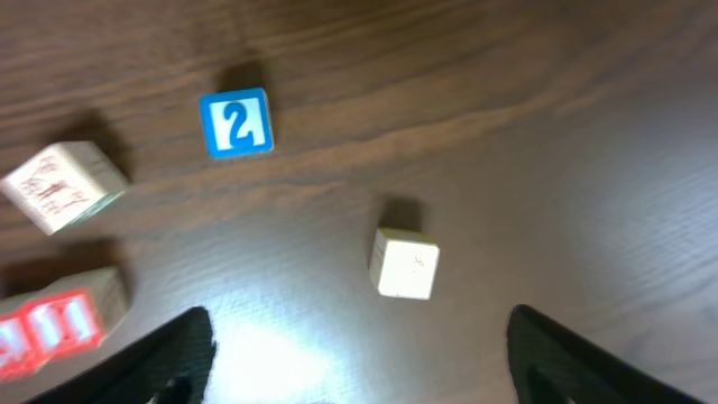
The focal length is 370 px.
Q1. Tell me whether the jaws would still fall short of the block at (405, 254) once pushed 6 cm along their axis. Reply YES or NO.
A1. YES.

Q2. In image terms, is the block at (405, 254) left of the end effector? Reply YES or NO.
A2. NO.

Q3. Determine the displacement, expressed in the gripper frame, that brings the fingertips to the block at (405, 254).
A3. Right: 2.7 cm, then down: 3.7 cm, then forward: 9.6 cm.

